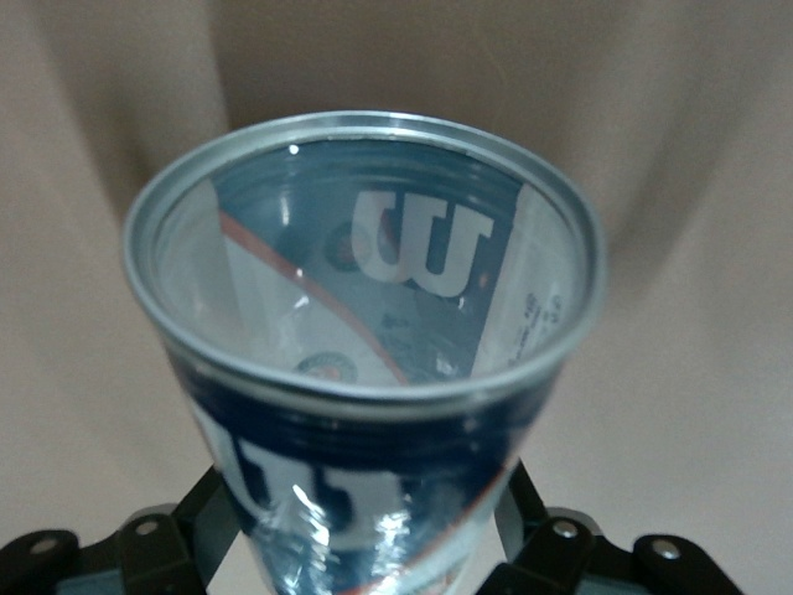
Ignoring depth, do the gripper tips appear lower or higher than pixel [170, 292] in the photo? lower
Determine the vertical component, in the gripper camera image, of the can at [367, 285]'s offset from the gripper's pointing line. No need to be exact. 7 centimeters up
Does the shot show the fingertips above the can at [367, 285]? no
